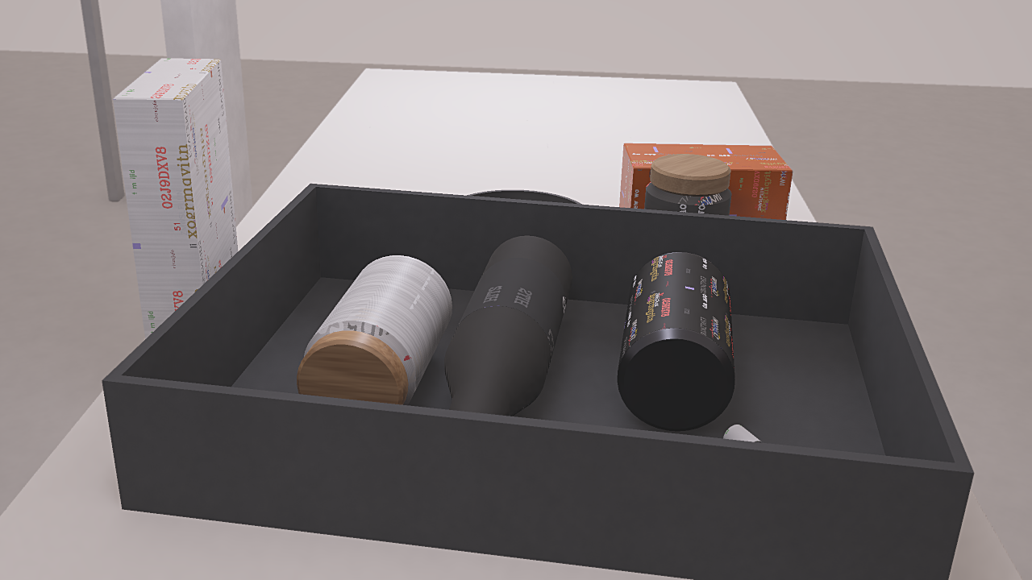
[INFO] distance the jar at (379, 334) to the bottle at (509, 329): 7.3 cm
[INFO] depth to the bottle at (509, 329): 60.0 cm
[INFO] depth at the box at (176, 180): 58.9 cm
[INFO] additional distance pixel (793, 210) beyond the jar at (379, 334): 38.6 cm
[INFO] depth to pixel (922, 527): 47.0 cm
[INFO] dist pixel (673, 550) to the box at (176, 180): 33.3 cm
